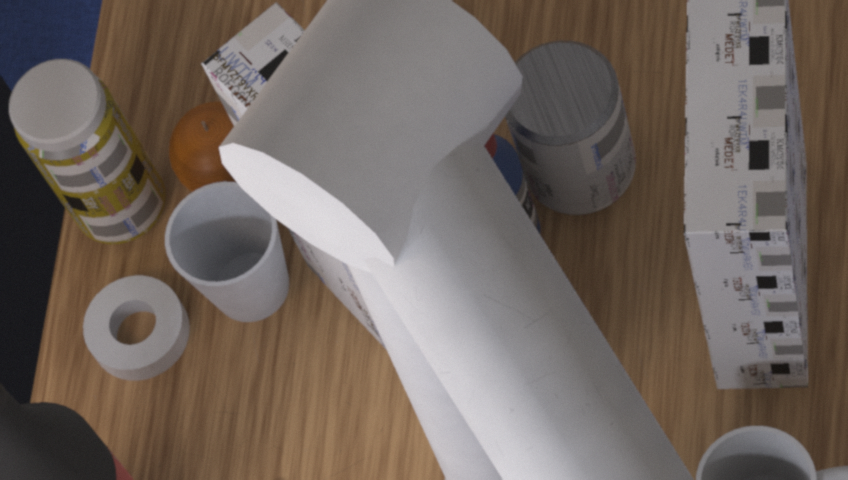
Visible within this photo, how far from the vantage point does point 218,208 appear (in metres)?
1.735

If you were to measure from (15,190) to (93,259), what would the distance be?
2.687ft

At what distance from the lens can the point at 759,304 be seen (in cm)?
156.2

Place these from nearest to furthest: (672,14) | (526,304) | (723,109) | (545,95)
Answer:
1. (526,304)
2. (723,109)
3. (545,95)
4. (672,14)

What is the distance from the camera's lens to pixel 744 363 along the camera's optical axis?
1646 mm

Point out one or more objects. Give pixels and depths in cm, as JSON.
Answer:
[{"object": "jar", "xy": [87, 151], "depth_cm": 168.7}, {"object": "can", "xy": [571, 128], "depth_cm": 165.8}]

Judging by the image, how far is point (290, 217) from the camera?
1.109 m

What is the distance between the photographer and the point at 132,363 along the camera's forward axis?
174.6 cm

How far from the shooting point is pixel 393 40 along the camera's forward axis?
1.061 meters

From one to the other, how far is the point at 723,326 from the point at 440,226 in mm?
557

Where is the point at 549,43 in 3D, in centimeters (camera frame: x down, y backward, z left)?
(-12.4, -168.8, -7.9)

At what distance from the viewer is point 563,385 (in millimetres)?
1074

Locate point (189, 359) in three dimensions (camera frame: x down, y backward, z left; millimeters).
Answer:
(78, -1761, 154)

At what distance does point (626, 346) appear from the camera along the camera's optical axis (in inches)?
67.34

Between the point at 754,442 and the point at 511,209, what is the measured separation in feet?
1.834

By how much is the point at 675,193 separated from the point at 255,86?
0.358 meters

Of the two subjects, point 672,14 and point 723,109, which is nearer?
point 723,109

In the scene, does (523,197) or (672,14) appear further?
(672,14)
